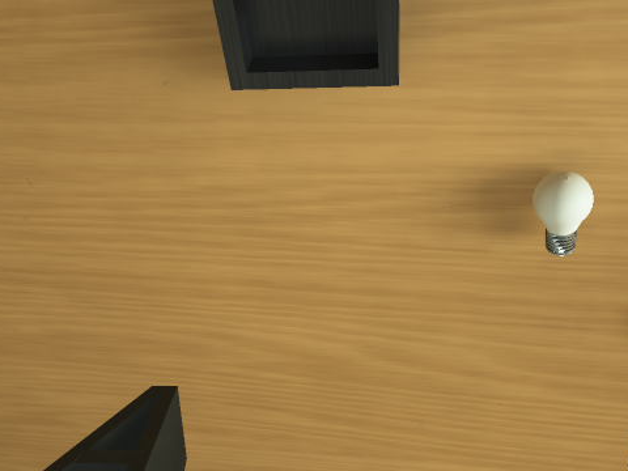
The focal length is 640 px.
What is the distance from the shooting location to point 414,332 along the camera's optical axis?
13.10 inches

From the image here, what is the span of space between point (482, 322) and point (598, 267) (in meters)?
0.062

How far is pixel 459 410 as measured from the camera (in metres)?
0.377

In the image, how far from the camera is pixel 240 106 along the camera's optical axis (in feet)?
0.820

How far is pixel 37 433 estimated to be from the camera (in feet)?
1.522

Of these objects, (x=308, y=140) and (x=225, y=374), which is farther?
(x=225, y=374)

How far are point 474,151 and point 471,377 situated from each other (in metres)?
0.152

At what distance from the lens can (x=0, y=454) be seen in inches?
19.53

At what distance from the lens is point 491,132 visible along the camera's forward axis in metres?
0.245

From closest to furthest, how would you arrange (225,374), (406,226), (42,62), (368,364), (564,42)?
(564,42) < (42,62) < (406,226) < (368,364) < (225,374)

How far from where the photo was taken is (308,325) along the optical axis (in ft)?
1.112

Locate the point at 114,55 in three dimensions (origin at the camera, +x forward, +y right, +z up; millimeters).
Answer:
(241, -75, 68)

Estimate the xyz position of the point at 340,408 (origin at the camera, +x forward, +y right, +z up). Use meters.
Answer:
(0.391, 0.016, -0.105)

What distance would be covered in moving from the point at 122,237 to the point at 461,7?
7.37 inches

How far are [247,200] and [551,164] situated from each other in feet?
0.414

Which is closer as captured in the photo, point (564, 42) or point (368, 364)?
point (564, 42)

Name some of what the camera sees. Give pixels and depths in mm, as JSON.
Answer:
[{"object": "bulb", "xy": [561, 208], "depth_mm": 240}]

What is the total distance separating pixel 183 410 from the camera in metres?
0.415
